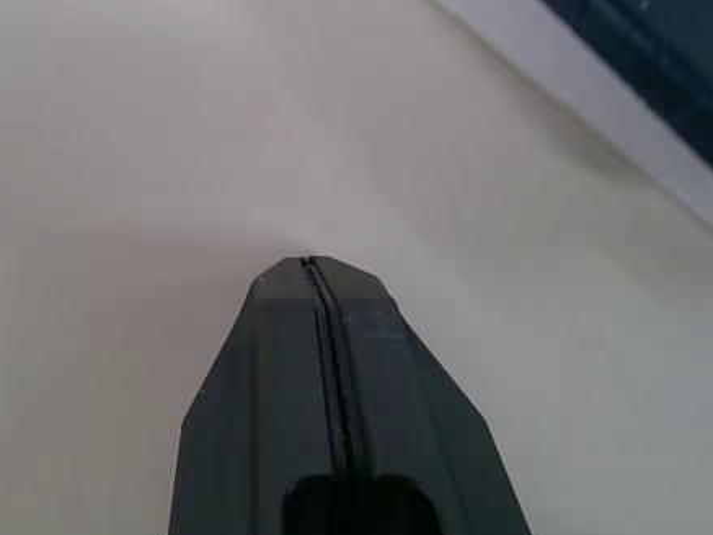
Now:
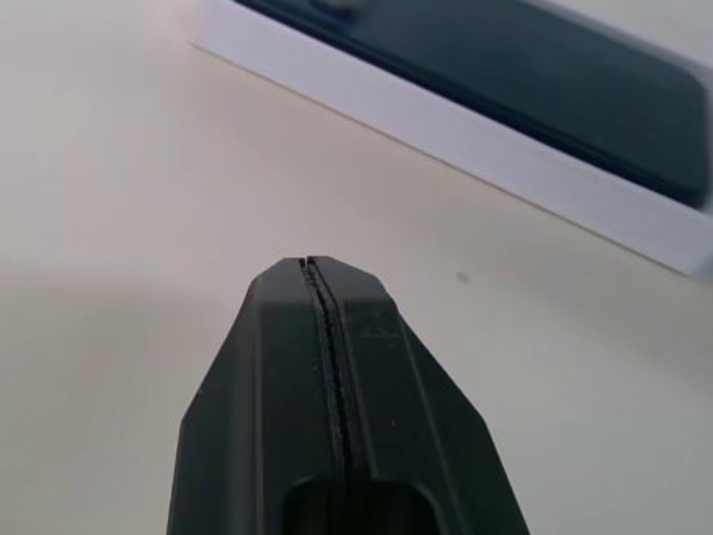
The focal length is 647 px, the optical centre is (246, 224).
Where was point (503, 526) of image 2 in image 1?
on the gripper
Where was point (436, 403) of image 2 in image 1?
on the gripper
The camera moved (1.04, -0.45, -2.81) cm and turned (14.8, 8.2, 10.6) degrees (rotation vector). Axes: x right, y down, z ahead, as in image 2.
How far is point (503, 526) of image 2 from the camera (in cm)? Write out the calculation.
Same point in image 1: it moves with the camera, so can't triangulate
Depth by eye ~ 5.7 cm
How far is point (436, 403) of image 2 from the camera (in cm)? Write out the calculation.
Same point in image 1: it moves with the camera, so can't triangulate
Depth by eye ~ 6.5 cm
